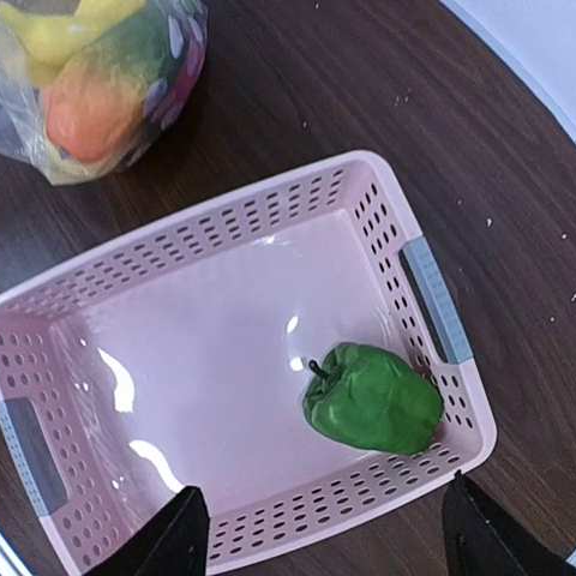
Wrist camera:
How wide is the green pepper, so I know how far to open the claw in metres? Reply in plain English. For the green pepper, the width is 0.060 m.
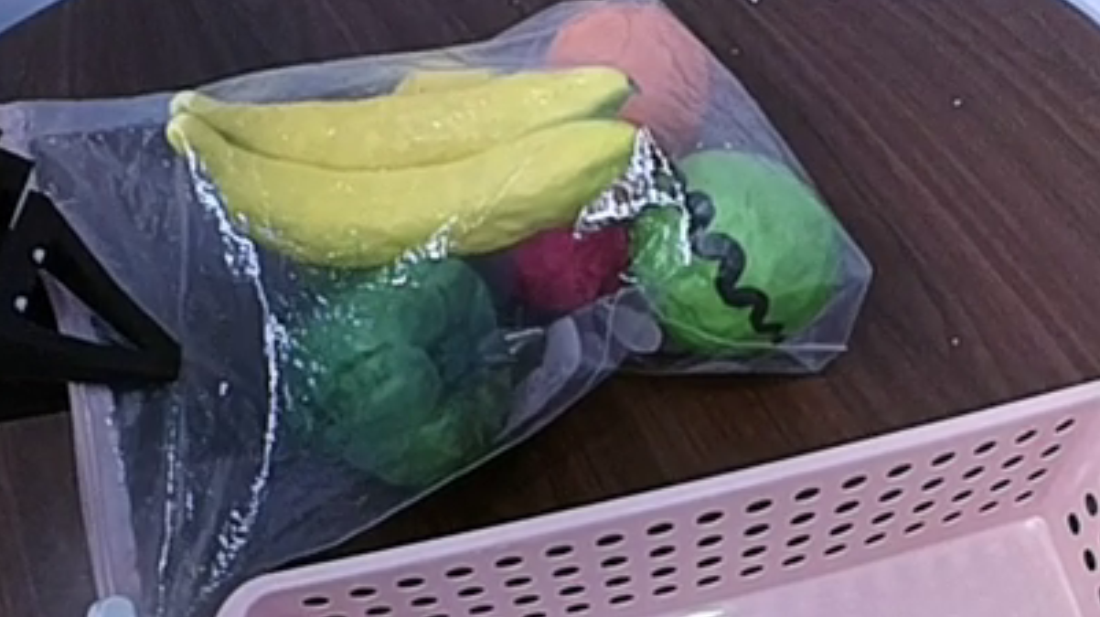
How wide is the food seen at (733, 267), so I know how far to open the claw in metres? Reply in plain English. For the food seen at (733, 267), the width is 0.073 m.
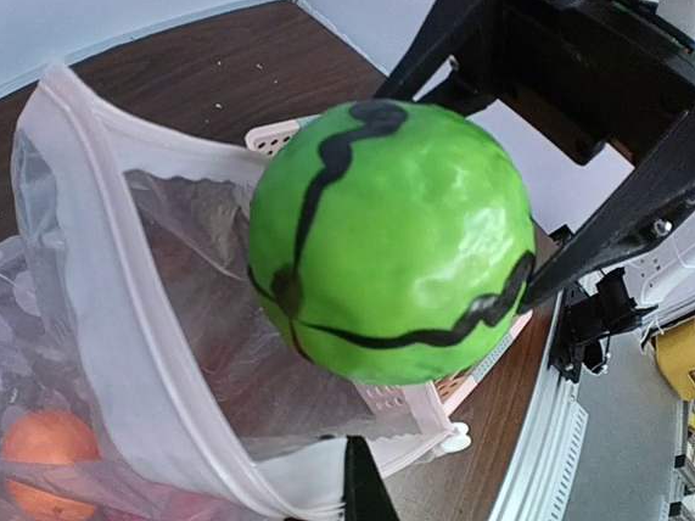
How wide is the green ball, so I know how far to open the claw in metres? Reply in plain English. For the green ball, the width is 0.071 m.
